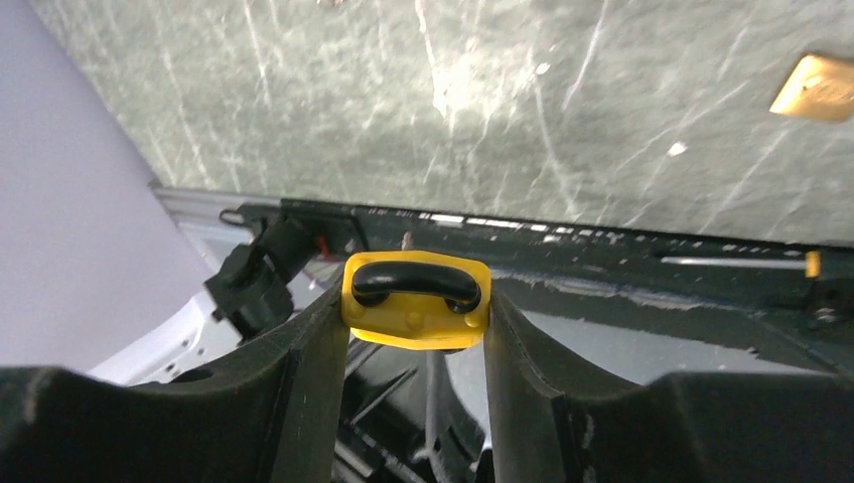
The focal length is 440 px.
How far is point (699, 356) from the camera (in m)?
0.41
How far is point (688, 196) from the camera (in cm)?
31.4
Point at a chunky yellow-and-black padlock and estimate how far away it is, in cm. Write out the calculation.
Pixel: (413, 292)
Endpoints: (341, 295), (489, 305)
Size in pixels = √((489 − 341)² + (305 − 295)²) = 148 px
True size ≈ 4.3 cm
Distance from the camera = focal length × true size / size in pixels = 440 × 4.3 / 148 = 12.8 cm
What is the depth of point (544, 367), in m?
0.08
